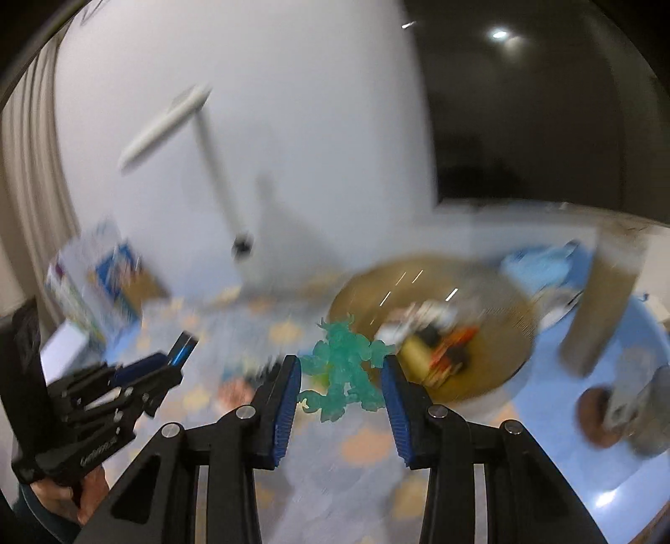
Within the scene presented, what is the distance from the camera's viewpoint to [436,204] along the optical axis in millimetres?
354

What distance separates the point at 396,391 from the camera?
93mm

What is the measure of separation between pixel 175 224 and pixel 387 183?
0.490 m

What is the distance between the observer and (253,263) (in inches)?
18.41

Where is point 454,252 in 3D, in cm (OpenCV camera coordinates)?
(24.7, -8.7, 50.2)

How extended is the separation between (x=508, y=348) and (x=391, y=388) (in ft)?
0.811

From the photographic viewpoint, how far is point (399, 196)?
45.2 centimetres

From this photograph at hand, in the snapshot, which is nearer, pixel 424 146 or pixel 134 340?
pixel 424 146

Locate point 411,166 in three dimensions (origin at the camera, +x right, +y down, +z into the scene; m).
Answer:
(0.134, -0.234, 0.417)

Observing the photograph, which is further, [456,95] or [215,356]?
[215,356]

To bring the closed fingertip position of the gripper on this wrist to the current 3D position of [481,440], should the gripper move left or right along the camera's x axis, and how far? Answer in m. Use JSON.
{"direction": "right", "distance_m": 0.045}

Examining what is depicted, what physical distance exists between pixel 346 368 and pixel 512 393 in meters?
0.244

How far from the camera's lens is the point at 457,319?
1.160 feet

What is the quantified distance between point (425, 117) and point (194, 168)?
459mm

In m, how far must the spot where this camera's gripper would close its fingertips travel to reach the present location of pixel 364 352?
0.015

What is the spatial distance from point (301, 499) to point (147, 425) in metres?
0.274

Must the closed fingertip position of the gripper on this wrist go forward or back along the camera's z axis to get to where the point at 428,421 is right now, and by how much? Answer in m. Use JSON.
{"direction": "back", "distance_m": 0.057}

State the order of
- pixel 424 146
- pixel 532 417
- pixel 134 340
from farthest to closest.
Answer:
1. pixel 134 340
2. pixel 424 146
3. pixel 532 417

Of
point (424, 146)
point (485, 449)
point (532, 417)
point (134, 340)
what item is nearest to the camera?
point (485, 449)

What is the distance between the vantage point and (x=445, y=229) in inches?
18.77

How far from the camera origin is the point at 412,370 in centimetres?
30.1

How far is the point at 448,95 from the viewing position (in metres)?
0.261

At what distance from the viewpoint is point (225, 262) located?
0.565 meters

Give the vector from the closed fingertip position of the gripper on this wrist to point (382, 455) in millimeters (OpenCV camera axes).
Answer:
(45, 129, 94)

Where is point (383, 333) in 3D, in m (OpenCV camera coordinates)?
(0.063, 0.054, 0.346)

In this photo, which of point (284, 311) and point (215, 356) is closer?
point (215, 356)

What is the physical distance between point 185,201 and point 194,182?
5.5 centimetres
